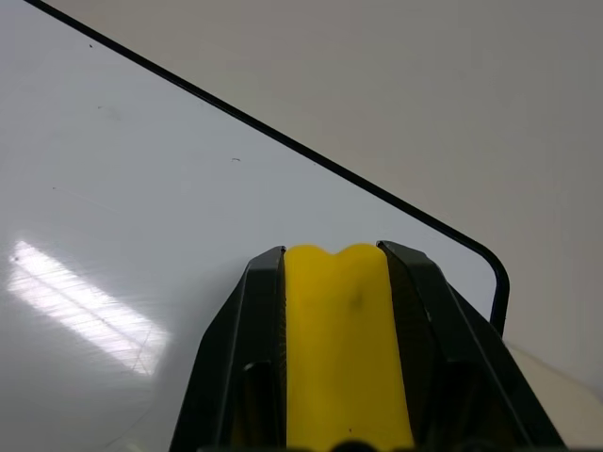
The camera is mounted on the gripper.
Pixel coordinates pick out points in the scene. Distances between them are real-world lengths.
**Quick check: how far is pixel [415, 262] from pixel [81, 336]? Round it.**
8 cm.

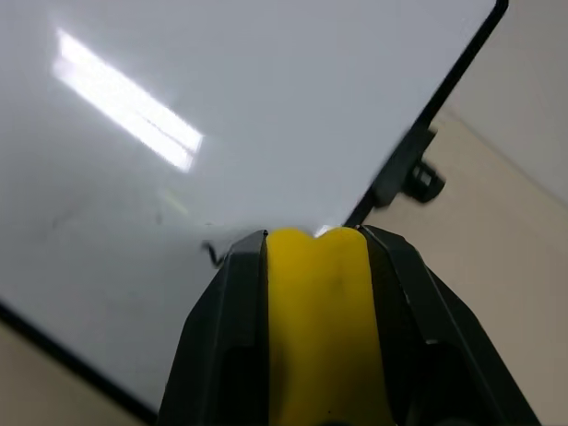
**Quick check: how far is pixel [287, 287] from pixel [344, 155]? Round it.**
5 cm.

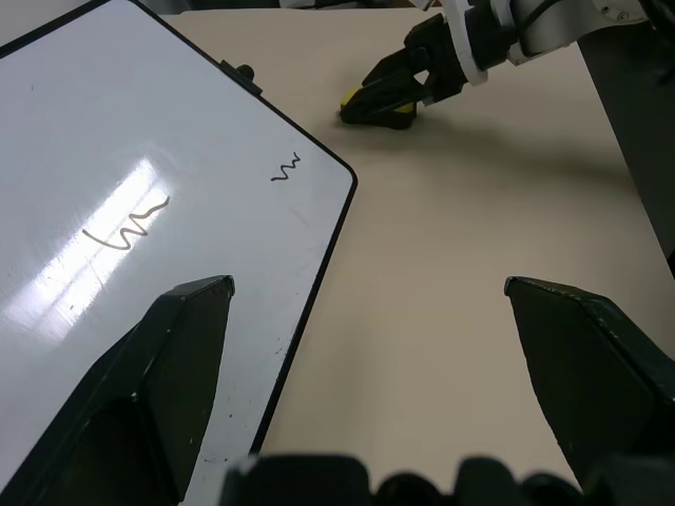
**Quick check: how far is pixel [216, 138] from pixel [66, 99]? Round it.**
8 cm.

